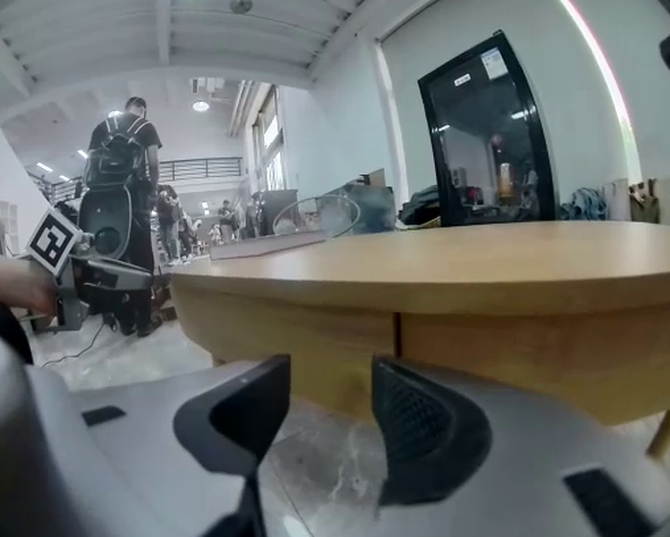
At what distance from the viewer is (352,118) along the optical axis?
1.872 m

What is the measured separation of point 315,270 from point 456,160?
0.717 metres

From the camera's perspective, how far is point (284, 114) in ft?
10.555

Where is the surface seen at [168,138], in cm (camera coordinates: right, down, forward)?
(-551.3, -423.5, 457.2)

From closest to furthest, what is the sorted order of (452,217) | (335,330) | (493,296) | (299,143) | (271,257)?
(493,296) < (335,330) < (271,257) < (452,217) < (299,143)

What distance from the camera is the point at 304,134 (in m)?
2.765

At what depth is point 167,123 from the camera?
4445 mm

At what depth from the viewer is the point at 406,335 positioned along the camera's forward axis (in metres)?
0.099

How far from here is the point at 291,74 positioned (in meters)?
2.038

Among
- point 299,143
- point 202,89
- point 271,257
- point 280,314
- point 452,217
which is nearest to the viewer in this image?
point 280,314

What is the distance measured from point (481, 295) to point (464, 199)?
68.8cm

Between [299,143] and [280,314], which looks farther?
[299,143]

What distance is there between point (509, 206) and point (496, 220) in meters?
0.058

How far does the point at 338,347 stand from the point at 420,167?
6.274ft

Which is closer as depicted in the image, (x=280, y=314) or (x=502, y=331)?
(x=502, y=331)

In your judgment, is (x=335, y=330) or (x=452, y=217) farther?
(x=452, y=217)

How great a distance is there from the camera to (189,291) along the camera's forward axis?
24.5 cm

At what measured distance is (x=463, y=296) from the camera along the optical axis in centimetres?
7.5

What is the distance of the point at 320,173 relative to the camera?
2.640 m

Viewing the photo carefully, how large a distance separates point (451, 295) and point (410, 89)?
2.251 meters

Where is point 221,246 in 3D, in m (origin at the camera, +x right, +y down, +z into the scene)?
(-0.233, -0.043, 0.371)

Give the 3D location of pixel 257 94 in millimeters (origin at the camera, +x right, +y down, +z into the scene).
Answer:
(-2256, -5021, 4326)

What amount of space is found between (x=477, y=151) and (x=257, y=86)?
6549mm
